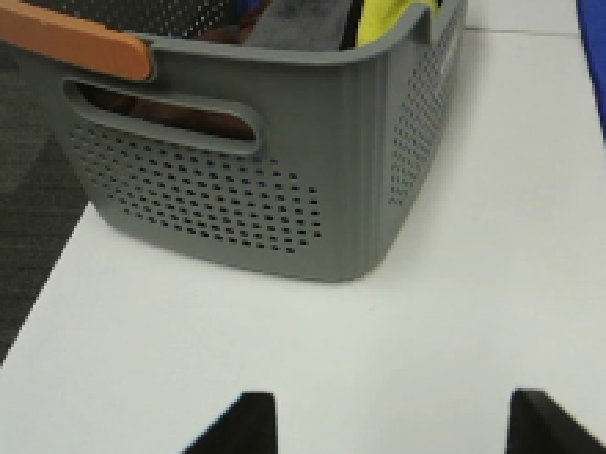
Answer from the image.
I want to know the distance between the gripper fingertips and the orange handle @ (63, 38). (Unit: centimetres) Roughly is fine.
31
